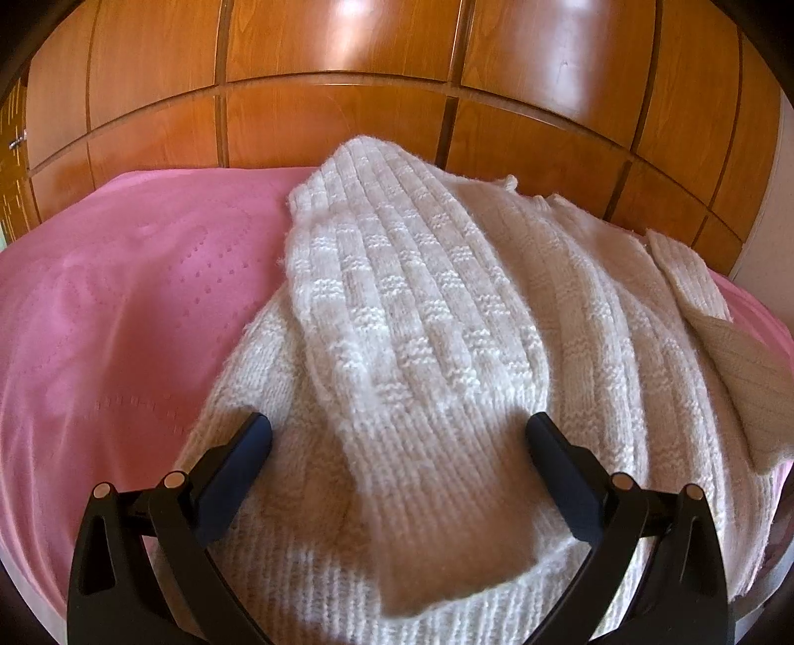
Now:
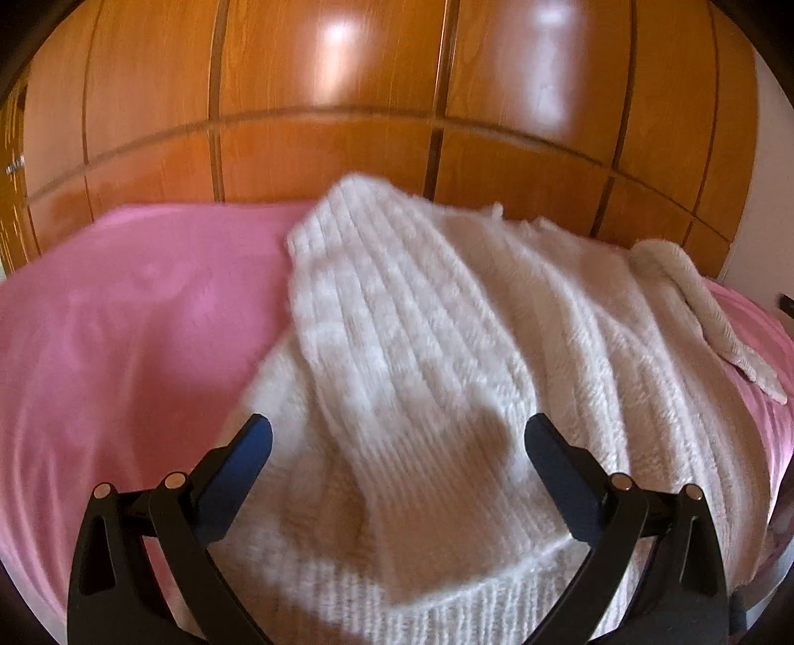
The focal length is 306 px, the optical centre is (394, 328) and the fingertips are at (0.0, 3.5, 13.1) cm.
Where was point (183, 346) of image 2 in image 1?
[170, 303]
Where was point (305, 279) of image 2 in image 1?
[304, 235]
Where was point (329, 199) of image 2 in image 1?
[335, 157]
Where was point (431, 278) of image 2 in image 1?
[441, 238]
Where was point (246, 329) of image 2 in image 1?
[237, 285]
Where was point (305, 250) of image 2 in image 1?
[306, 207]
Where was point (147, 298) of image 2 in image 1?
[139, 257]
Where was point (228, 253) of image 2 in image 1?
[225, 211]
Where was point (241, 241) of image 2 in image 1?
[241, 200]
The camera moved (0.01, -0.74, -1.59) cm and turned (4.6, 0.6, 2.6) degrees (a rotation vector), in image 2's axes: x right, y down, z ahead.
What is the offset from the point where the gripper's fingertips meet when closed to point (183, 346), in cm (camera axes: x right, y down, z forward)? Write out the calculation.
Same point in image 1: (170, 303)
Lens distortion: too large to triangulate
Depth: about 14.5 cm
Right of the camera: about -12.2 cm
Down from the camera: about 1.0 cm
From the fingertips = (right, down, depth) - fingertips = (-12.2, 1.0, 14.5) - (0.0, 3.5, 13.1) = (-12.2, -2.5, 1.4) cm
If I closed now, would that point be between the fingertips? no
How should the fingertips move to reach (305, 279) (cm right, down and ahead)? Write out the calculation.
Same point in image 1: (304, 235)
Lens distortion: too large to triangulate
Depth: about 16.9 cm
Right of the camera: about -5.1 cm
Down from the camera: about -2.8 cm
From the fingertips = (right, down, depth) - fingertips = (-5.1, -2.8, 16.9) - (0.0, 3.5, 13.1) = (-5.1, -6.3, 3.8) cm
If I closed now, would that point be between the fingertips? no
